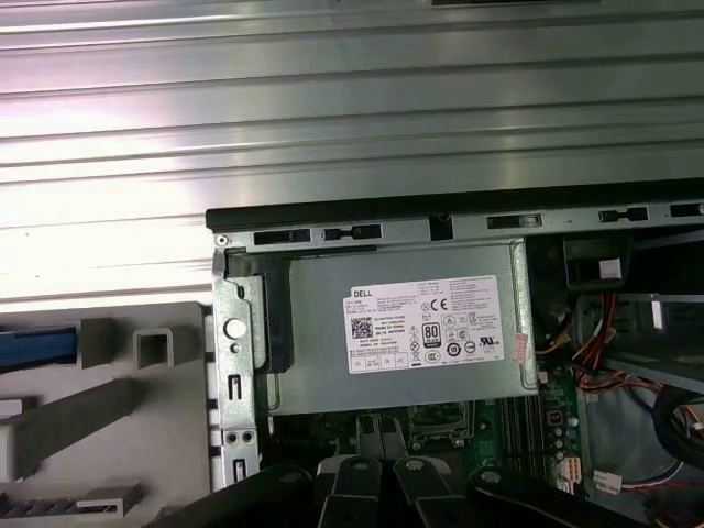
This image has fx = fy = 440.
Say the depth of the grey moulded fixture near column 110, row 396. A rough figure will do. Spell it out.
three hundred thirty-one millimetres
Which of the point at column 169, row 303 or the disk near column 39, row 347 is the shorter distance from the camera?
the disk near column 39, row 347
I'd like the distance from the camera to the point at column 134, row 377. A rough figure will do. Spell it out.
three hundred sixty-two millimetres
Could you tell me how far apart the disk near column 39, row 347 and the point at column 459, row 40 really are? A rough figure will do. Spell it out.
four hundred fourteen millimetres
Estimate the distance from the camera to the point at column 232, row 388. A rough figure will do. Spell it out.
one hundred ninety-eight millimetres
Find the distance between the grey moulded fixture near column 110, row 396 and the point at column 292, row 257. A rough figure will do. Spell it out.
two hundred twenty-one millimetres
